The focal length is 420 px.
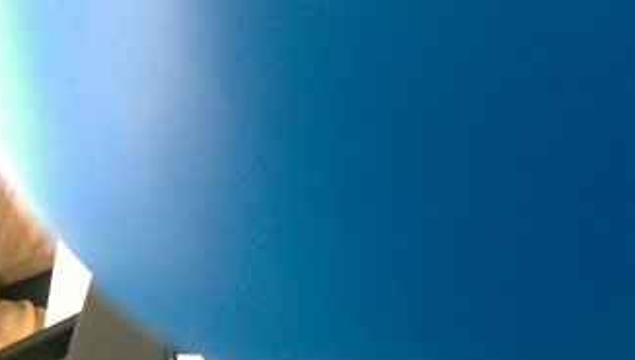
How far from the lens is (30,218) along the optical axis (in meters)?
0.349

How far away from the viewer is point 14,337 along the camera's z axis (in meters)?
0.287

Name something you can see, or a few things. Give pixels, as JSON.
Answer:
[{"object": "bottle", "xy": [429, 162]}]

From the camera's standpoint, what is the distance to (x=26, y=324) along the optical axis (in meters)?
0.301

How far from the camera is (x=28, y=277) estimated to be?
0.376 meters

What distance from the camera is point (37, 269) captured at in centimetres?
37.4
